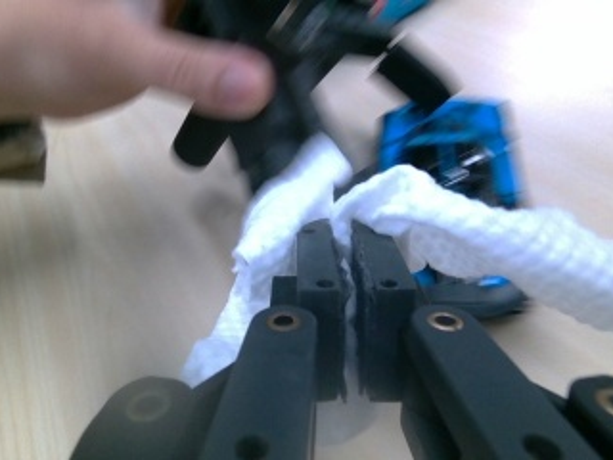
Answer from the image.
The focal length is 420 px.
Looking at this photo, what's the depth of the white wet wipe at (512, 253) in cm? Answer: That's 9.3 centimetres.
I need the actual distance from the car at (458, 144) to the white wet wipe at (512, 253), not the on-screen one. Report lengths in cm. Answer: I get 12.7 centimetres.
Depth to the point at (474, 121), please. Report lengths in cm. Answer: It's 21.6 centimetres away.
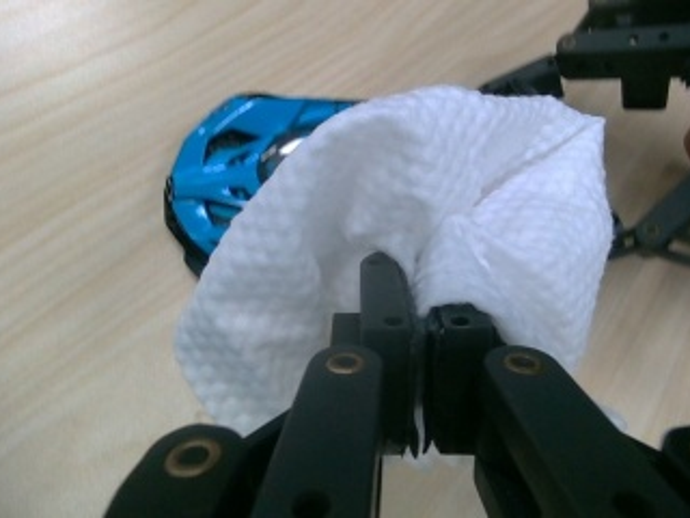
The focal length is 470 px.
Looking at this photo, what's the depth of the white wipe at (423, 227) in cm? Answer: That's 10.7 centimetres.
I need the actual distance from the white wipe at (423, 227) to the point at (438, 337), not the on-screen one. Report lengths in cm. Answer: I get 3.5 centimetres.
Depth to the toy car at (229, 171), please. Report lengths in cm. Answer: It's 15.8 centimetres away.
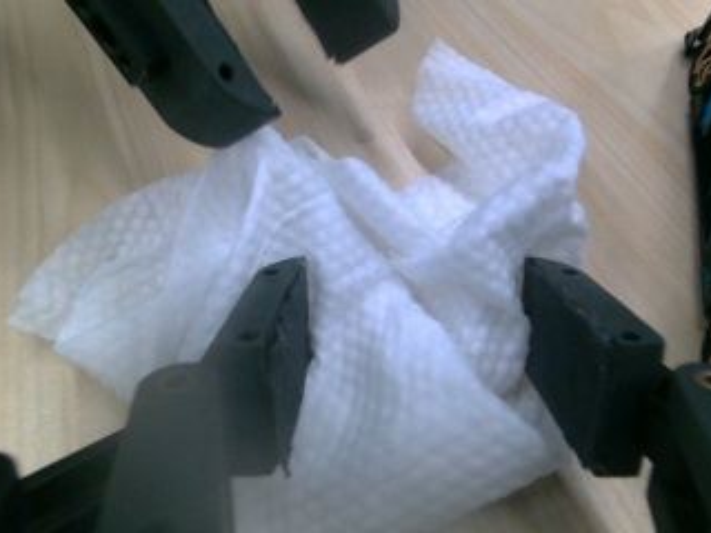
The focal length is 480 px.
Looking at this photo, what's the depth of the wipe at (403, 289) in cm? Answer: That's 9.3 centimetres.
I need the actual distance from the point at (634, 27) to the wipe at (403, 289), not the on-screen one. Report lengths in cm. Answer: I get 13.7 centimetres.
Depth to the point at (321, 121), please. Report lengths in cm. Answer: It's 14.7 centimetres away.
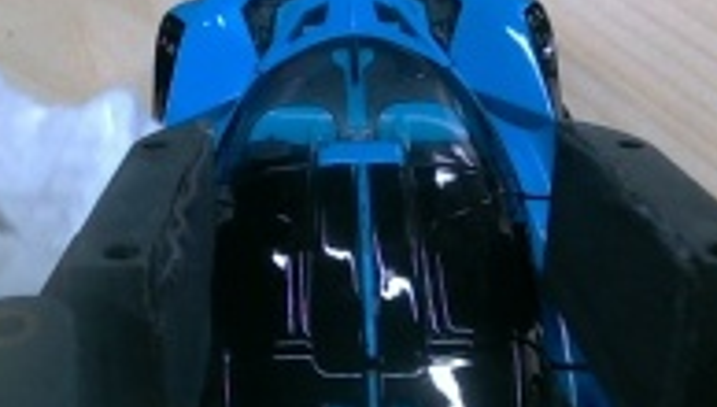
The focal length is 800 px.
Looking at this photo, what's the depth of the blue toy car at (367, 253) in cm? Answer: That's 9.9 centimetres.
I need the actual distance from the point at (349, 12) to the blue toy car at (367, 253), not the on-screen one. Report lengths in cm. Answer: I get 5.6 centimetres.
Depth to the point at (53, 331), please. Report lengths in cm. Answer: It's 6.0 centimetres away.
